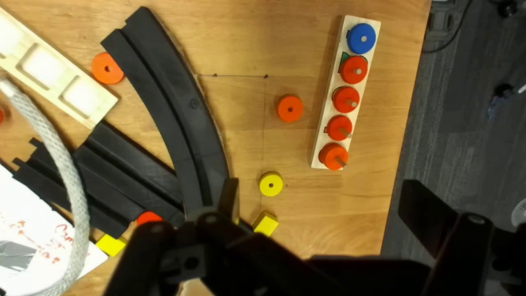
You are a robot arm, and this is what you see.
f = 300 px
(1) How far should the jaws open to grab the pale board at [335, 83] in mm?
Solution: 49 millimetres
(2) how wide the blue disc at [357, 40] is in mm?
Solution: 39 millimetres
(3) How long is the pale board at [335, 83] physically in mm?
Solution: 210 millimetres
